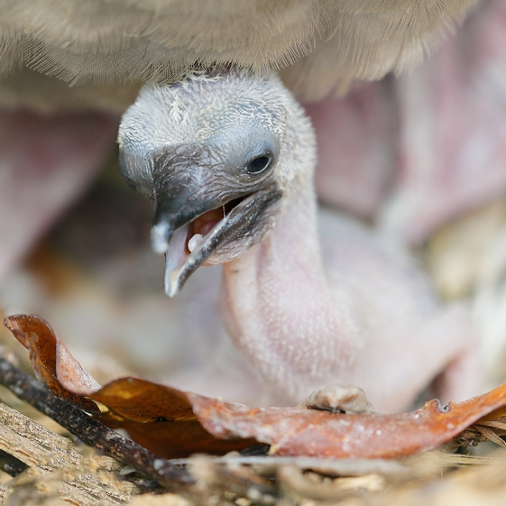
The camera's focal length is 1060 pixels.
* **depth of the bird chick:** 20 cm
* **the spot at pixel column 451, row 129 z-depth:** 26 cm
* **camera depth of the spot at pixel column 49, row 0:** 16 cm
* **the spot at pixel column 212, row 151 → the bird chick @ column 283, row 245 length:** 3 cm
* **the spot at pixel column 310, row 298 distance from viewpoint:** 19 cm
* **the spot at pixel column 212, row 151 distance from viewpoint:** 17 cm
